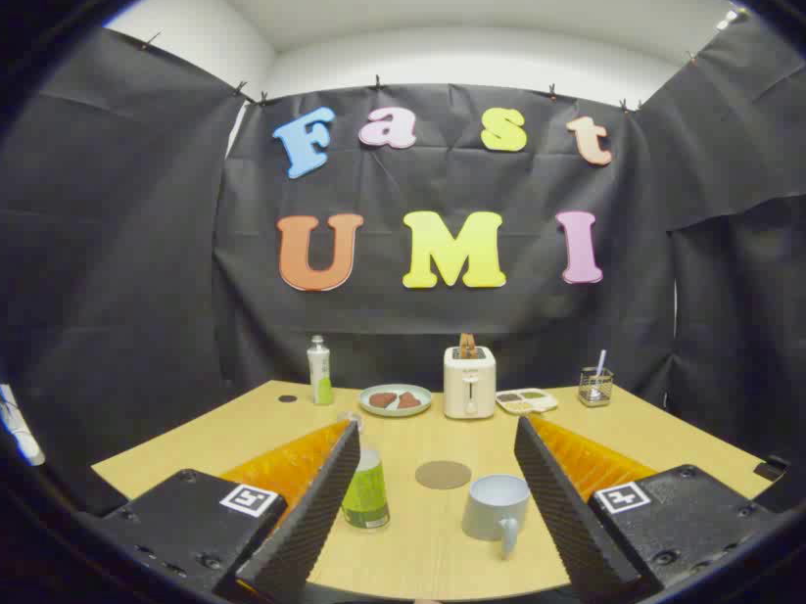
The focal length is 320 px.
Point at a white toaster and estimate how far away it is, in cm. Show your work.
Position in the image: (469, 382)
Edge pixels: (444, 382), (495, 382)
Size in the image = 495 − 444 = 51 px
Real size ≈ 11.9 cm
Depth = focal length × real size / size in the image = 320 × 11.9 / 51 = 74.7 cm
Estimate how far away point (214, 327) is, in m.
0.935
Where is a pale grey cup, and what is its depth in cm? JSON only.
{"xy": [497, 509], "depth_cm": 25.5}
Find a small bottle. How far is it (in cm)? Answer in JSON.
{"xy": [366, 491], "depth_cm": 27.6}
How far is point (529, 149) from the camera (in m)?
1.086
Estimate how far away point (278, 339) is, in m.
0.991
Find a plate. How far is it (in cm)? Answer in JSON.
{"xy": [396, 400], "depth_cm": 79.3}
